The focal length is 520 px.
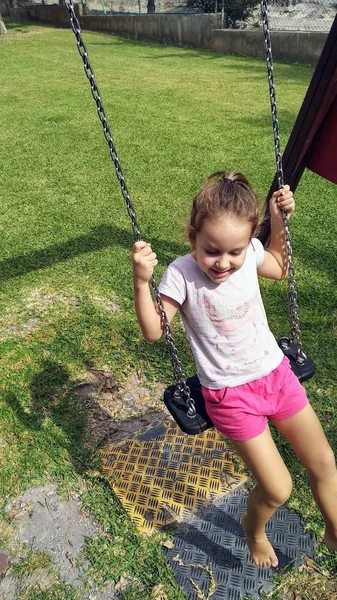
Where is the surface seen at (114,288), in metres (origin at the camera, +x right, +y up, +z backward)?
(-0.41, 0.09, -3.99)

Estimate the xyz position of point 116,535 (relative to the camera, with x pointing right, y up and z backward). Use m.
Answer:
(-0.22, -1.01, -2.24)

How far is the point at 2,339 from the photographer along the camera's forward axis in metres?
3.51

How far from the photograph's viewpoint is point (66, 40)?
18.1 meters

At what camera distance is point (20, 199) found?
18.5ft

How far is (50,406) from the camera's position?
2.93 meters

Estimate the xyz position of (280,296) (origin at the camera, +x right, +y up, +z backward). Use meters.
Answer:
(0.82, 0.03, -3.80)

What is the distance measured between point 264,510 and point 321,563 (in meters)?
0.41

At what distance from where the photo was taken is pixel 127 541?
221cm

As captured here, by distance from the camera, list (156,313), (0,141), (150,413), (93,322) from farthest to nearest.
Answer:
(0,141) → (93,322) → (150,413) → (156,313)

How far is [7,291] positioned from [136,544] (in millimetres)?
2407

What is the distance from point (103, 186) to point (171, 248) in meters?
1.81

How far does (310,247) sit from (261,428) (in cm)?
284

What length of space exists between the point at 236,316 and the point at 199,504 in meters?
0.97

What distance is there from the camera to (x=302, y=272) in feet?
13.3

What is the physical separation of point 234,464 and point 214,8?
16.1 metres

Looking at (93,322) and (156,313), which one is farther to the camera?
(93,322)

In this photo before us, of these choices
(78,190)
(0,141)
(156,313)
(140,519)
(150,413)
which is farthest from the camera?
(0,141)

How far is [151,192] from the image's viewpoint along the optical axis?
5.69m

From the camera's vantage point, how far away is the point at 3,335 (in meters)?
3.55

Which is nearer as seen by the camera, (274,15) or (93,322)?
(93,322)

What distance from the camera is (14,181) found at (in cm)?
613

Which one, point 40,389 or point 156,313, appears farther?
point 40,389
